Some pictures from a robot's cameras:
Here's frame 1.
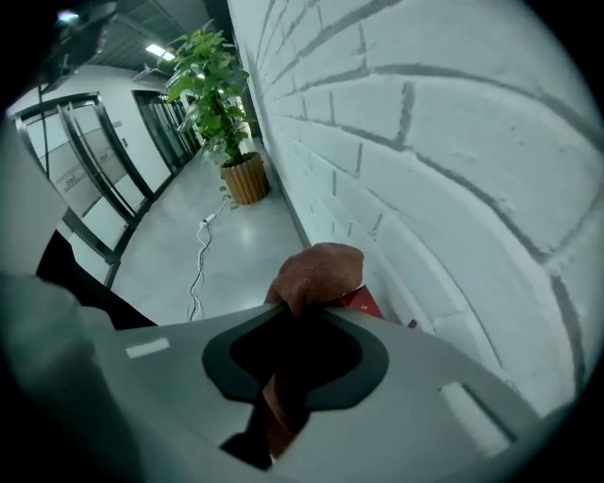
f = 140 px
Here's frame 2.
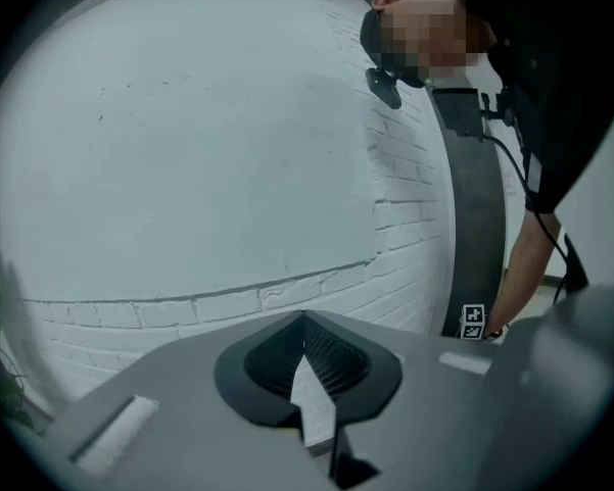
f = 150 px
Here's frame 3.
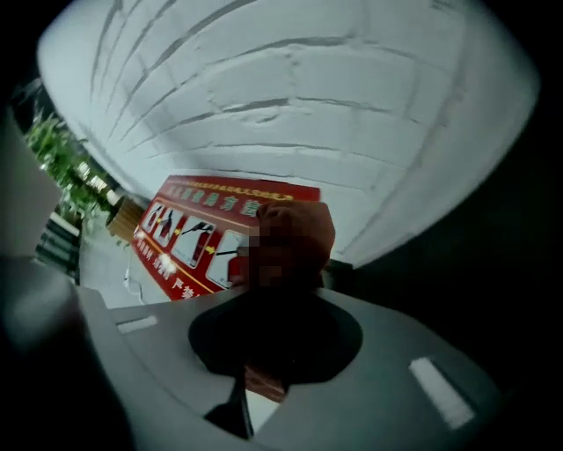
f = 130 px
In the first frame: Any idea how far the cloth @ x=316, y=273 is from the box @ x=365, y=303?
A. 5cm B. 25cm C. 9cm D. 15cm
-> A
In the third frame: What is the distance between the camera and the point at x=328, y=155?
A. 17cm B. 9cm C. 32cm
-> A
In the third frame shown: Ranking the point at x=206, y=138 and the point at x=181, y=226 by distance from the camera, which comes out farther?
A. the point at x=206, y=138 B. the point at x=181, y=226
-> A
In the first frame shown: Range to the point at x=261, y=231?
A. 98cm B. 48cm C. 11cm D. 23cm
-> A
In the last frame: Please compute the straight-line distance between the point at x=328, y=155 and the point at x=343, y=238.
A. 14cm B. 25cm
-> B
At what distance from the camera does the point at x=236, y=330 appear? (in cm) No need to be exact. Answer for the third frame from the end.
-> 6cm.
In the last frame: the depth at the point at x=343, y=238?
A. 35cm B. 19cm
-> A
